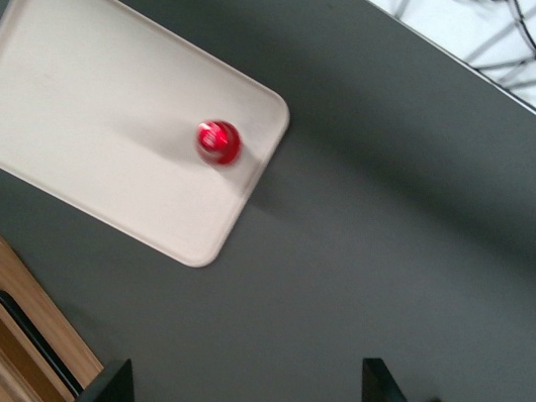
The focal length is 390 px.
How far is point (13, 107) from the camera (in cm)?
51.3
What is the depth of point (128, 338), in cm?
56.4
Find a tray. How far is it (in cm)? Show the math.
Location: (90, 110)
Opposite edges: (73, 207), (166, 29)
Span in the image = sqrt((166 - 73)^2 + (207 - 29)^2) = 201 px
Real span: about 27.1 cm
Depth = focal length * real span / span in the image = 390 * 27.1 / 201 = 52.6 cm
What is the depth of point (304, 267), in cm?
57.0
